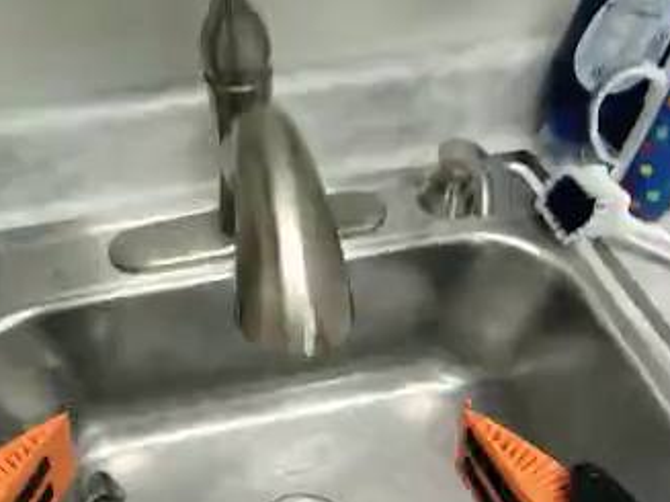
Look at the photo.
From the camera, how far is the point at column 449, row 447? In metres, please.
0.519 m.

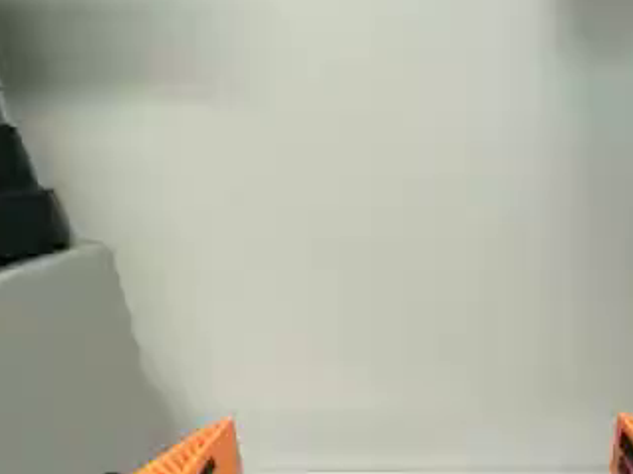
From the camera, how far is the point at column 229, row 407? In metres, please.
0.423 m.

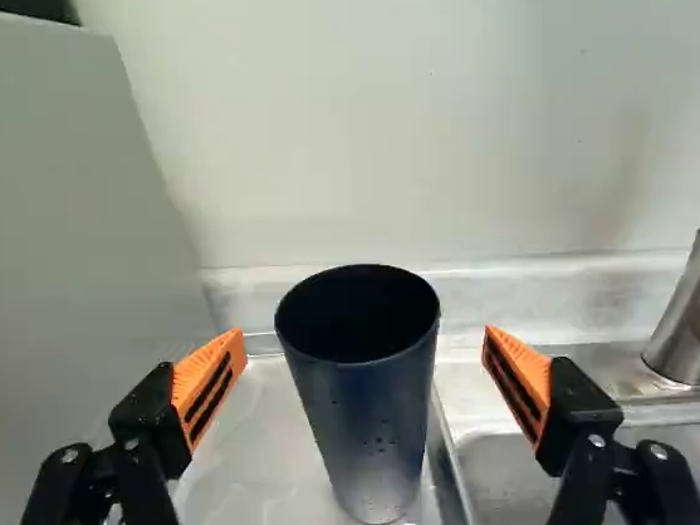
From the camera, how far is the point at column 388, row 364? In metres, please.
0.127 m.

